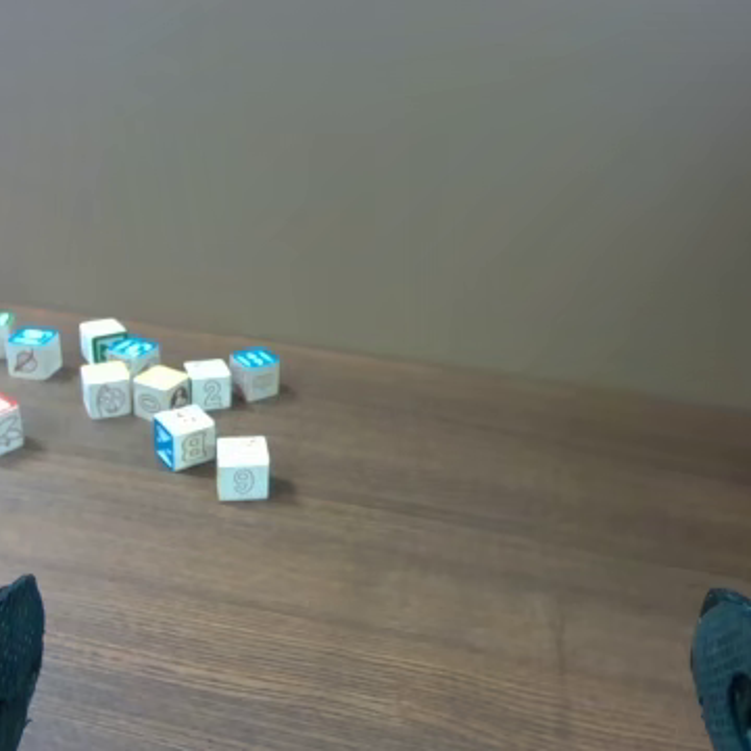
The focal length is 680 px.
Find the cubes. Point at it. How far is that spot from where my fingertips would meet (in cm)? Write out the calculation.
Where the fingertips would meet: pixel (367, 622), depth ≈ 9.5 cm
Cubes: pixel (105, 386), depth ≈ 48.1 cm
Ahead = object depth - fingertip depth = 48.1 - 9.5 = 38.6 cm
Right of the fingertips ≈ -18.7 cm
Down from the fingertips ≈ -2.6 cm
Straight-line distance = sqrt(ahead^2 + right^2 + down^2) = sqrt(38.6^2 + (-18.7)^2 + (-2.6)^2) = 43.0 cm
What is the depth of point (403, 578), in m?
0.371
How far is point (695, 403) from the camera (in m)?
0.615
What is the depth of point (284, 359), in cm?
60.9
